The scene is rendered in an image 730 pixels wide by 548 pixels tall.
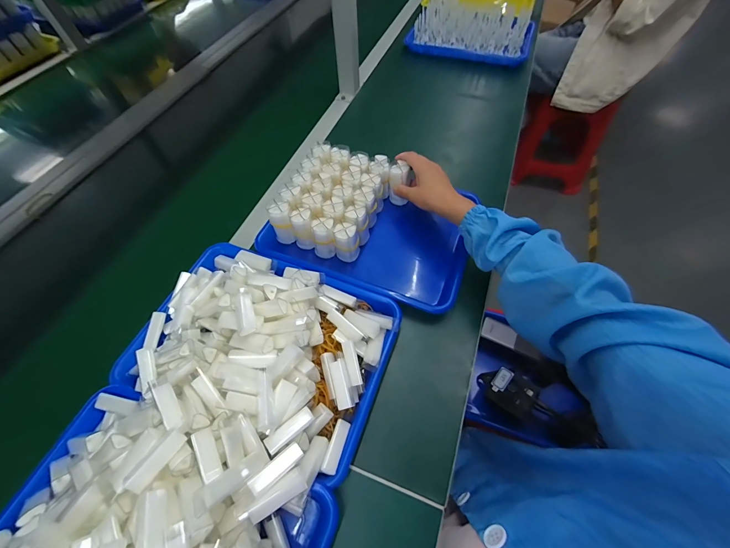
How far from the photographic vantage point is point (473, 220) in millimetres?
427

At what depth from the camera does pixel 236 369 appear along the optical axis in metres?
0.362

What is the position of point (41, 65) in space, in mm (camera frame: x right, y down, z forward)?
(-1012, -652, 972)

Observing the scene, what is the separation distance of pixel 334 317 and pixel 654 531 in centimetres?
33.5

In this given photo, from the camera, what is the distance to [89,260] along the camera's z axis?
1080mm

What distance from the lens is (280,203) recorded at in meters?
0.499

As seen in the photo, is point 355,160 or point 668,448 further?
point 355,160

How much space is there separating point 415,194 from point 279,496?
0.417m

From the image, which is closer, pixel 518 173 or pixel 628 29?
pixel 628 29

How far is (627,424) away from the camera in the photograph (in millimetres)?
254

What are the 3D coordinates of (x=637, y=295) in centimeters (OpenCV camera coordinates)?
(135.4, 10.9, 154.4)

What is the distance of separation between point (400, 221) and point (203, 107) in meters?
1.051

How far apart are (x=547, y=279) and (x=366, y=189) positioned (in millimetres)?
289

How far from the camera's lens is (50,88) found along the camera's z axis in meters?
1.017

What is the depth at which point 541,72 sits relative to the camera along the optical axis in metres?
1.343

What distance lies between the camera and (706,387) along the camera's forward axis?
0.214 metres

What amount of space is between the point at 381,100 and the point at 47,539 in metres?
1.087

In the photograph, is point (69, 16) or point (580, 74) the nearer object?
point (69, 16)

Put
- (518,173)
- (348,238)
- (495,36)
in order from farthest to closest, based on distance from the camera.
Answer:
(518,173) > (495,36) > (348,238)

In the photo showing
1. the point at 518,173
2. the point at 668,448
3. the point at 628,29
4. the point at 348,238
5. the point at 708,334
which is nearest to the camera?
the point at 668,448

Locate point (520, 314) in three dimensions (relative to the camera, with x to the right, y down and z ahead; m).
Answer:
(0.200, 0.052, 0.398)

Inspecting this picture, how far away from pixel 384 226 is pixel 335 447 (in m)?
0.367

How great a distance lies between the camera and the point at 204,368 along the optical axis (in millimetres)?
364
